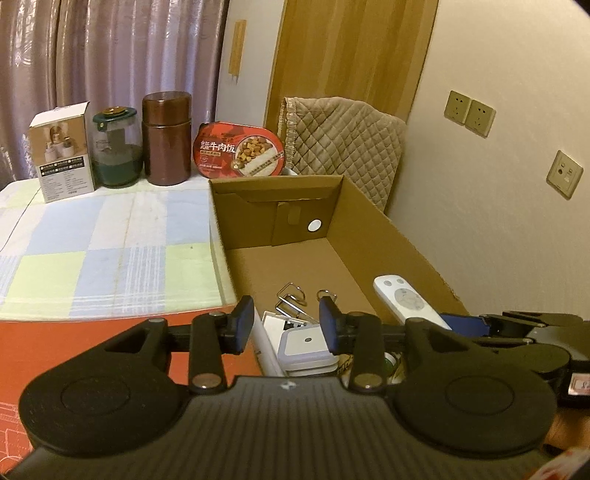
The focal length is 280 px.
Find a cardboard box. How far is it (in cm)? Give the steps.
Pixel: (265, 247)
Opposite edges: (338, 175), (338, 305)
Apparent span = 305 - 175 = 130 px
Real span: about 19.9 cm
Depth = focal length * real span / apparent span = 280 * 19.9 / 130 = 42.9 cm
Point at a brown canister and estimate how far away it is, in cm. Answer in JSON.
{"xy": [166, 110], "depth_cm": 47.6}
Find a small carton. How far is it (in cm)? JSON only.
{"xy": [66, 172], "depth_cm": 43.3}
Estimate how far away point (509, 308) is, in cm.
56.4
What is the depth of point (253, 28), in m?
0.693
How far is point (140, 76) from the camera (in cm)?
106.5
